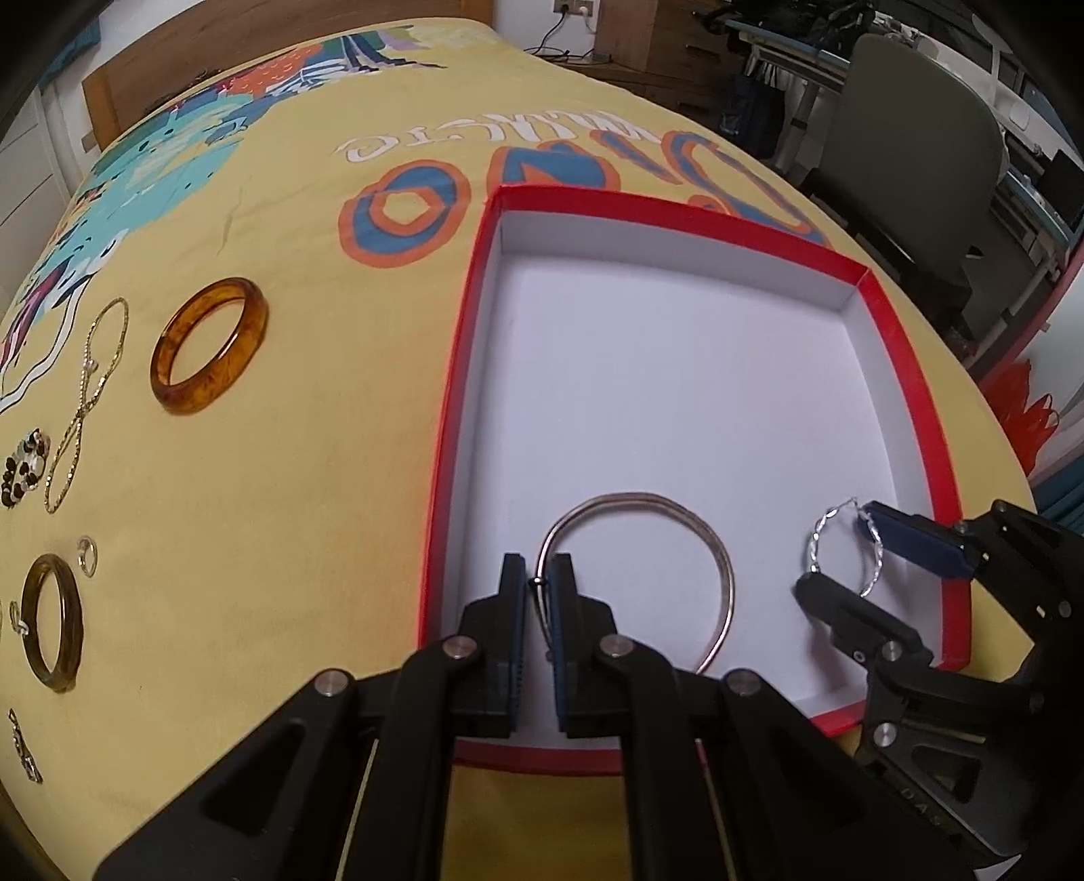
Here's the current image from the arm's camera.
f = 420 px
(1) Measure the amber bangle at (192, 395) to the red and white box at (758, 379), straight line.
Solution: 10 inches
